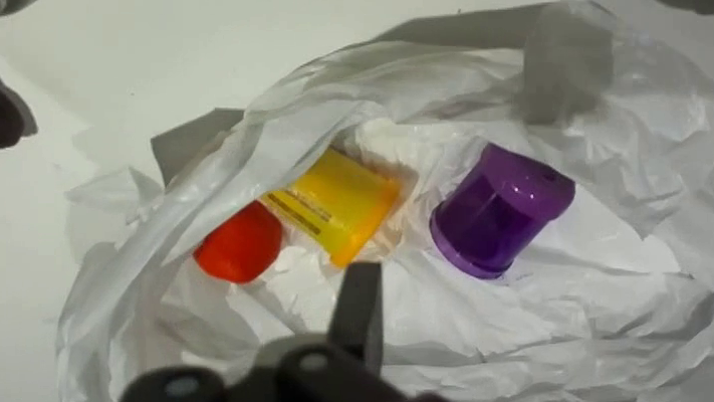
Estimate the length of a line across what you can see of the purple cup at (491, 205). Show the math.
True span ≈ 4.3 cm
Edge pixels: (461, 180), (533, 239)
Apparent span = √((533 - 461)² + (239 - 180)²) = 93 px
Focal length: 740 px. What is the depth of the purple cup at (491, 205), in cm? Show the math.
Distance = focal length · true span / apparent span = 740 · 4.3 / 93 = 34.2 cm
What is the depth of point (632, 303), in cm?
39.5
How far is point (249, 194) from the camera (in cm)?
28.7
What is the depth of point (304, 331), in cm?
42.8
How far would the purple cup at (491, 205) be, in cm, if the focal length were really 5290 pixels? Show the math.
Distance = focal length · true span / apparent span = 5290 · 4.3 / 93 = 244.6 cm
